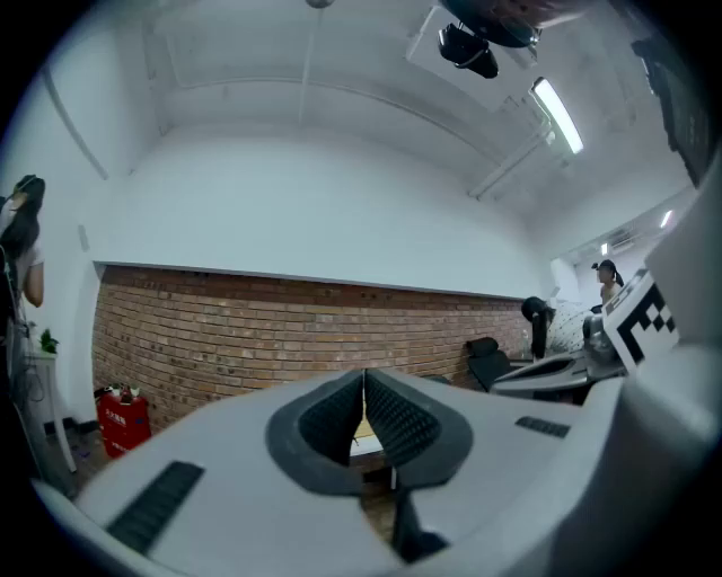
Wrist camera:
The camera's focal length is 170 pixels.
Between the point at x=392, y=347 and the point at x=483, y=289, which is further from where the shot was taken? point at x=483, y=289
From this vantage point, how far off is the point at x=394, y=327? I need it in centimetres. Leave out the unit. 118.3
Given the point at x=231, y=362 and the point at x=459, y=352, return the one closer to the camera. point at x=231, y=362
Please compute the straight-line distance between the point at x=231, y=362 and the point at x=483, y=289. I need it in centimetres. Leave out the unit. 206.2
